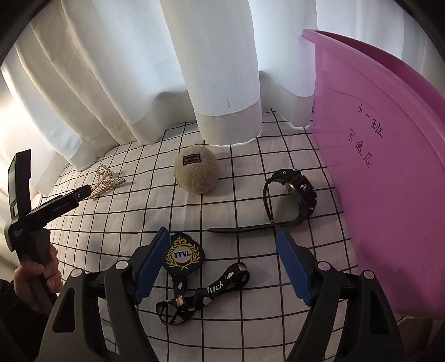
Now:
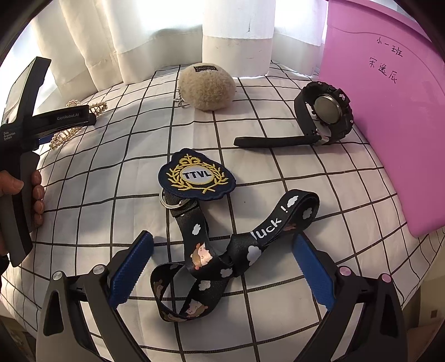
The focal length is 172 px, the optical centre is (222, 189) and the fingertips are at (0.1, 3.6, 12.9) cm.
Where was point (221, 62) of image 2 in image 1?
[211, 136]
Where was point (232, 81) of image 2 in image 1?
[214, 168]
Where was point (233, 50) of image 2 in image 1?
[218, 125]
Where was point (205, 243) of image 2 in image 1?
[182, 295]
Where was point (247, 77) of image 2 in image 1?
[238, 143]
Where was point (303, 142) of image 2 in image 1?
[262, 229]
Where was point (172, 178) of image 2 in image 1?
[167, 257]
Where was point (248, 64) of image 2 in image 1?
[235, 134]
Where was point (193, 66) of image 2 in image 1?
[182, 156]
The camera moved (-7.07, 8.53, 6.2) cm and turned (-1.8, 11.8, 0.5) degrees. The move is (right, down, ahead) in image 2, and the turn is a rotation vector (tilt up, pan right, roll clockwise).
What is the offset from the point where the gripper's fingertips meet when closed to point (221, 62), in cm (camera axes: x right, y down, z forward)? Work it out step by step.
Match in image 1: (211, 136)
Lens distortion: too large to triangulate
Depth ≈ 19.8 cm
Right of the camera ≈ -0.2 cm
Down from the camera ≈ -18.3 cm
Offset = (right, down, depth) − fingertips = (-0.2, -18.3, 19.8) − (0.1, 3.6, 12.9) = (-0.3, -21.9, 6.9) cm
Between the fingers? no
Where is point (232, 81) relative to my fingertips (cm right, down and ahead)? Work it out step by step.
Match in image 1: (214, 168)
Lens distortion: too large to triangulate
Depth ≈ 16.4 cm
Right of the camera ≈ 1.2 cm
Down from the camera ≈ -12.1 cm
Offset = (right, down, depth) − fingertips = (1.2, -12.1, 16.4) − (0.1, 3.6, 12.9) = (1.1, -15.7, 3.5) cm
Between the fingers? no
